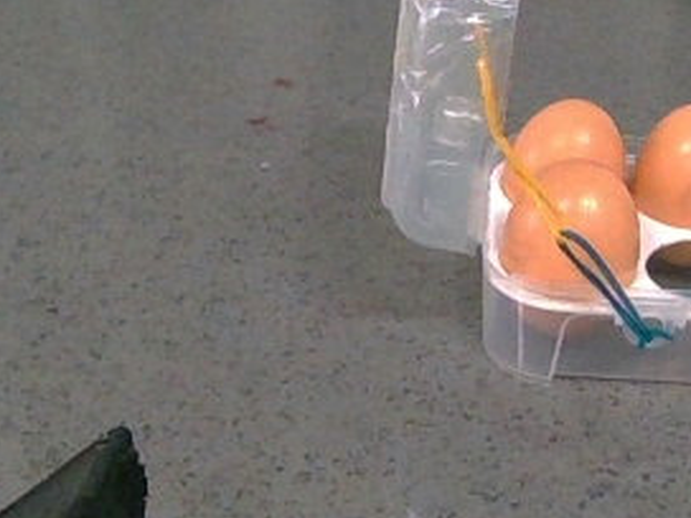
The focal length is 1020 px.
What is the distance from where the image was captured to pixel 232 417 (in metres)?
0.304

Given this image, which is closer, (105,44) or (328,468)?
(328,468)

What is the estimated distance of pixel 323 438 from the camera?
0.969ft

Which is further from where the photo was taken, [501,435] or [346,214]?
[346,214]

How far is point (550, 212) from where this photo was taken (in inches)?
11.60

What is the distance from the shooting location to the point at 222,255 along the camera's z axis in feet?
1.239

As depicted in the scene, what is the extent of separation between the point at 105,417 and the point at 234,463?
0.146ft

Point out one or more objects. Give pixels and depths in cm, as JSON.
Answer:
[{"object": "box", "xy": [532, 336], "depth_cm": 30.5}]

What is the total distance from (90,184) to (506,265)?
0.194 meters

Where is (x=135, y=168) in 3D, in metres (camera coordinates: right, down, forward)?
(-0.086, -0.038, 0.436)

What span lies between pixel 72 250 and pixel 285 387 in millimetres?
115

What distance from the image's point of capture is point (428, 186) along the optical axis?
0.296 m

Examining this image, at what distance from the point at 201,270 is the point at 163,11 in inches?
10.84

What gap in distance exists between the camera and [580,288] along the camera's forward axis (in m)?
0.294

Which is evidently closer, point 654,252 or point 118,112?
point 654,252

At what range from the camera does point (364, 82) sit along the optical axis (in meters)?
0.510

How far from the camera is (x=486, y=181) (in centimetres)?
29.8

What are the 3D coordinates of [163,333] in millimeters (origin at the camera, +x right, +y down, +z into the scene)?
(-58, 24, 339)
